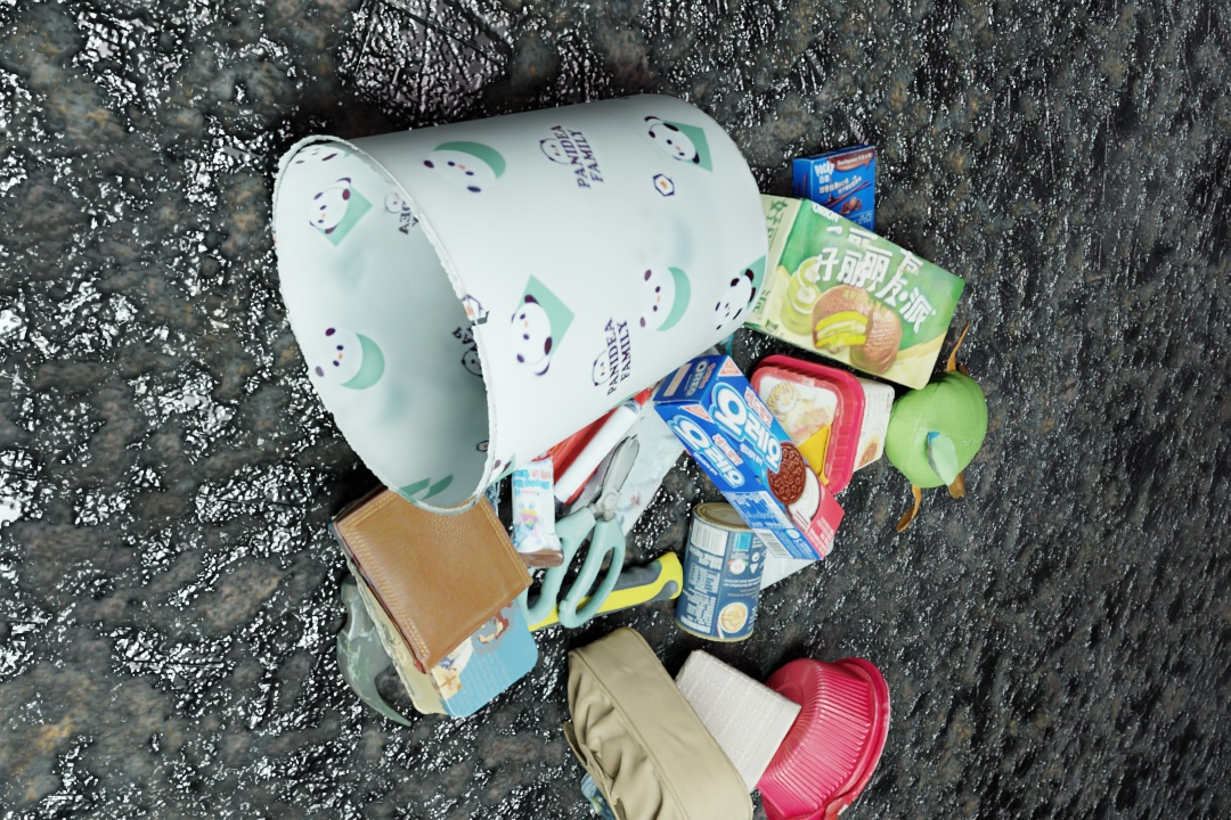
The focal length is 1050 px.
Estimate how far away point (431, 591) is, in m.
0.69
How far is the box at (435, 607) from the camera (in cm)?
74.8
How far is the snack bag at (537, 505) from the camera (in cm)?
78.2
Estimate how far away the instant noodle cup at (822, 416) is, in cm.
97.9
